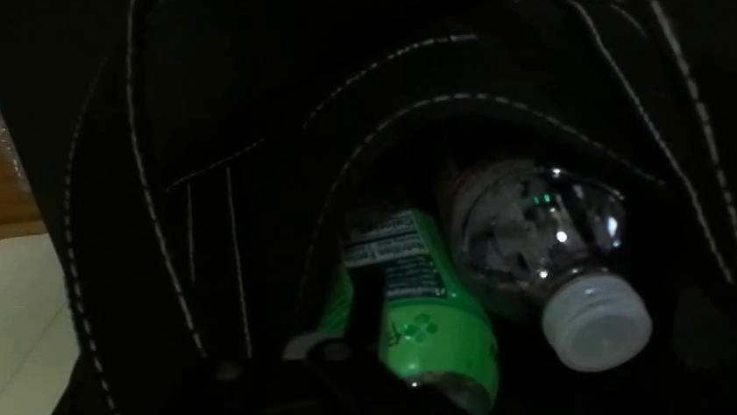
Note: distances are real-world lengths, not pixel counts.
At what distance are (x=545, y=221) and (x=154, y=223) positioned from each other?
0.112 meters

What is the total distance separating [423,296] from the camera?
0.190 metres

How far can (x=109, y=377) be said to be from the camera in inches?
6.54

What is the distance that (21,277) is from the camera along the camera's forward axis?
76.3 cm

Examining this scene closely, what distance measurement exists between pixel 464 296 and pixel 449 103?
58 mm

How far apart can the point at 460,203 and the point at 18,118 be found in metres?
0.306

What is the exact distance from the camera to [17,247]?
2.792 feet

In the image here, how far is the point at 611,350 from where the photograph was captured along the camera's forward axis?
175 millimetres

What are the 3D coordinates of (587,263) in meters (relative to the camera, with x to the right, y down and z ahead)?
(0.065, 0.017, 0.185)

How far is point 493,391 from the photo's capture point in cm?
18.4

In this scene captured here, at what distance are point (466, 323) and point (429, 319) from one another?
0.036ft

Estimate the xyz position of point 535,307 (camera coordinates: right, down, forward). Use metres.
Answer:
(0.050, 0.030, 0.190)

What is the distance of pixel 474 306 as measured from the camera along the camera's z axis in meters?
0.193

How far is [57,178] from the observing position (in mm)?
412

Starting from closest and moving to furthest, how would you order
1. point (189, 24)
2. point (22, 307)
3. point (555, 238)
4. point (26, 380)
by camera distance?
point (555, 238), point (189, 24), point (26, 380), point (22, 307)

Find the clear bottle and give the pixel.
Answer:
[511, 232]

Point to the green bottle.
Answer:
[449, 329]

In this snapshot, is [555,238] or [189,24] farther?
[189,24]

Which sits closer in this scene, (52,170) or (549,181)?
(549,181)
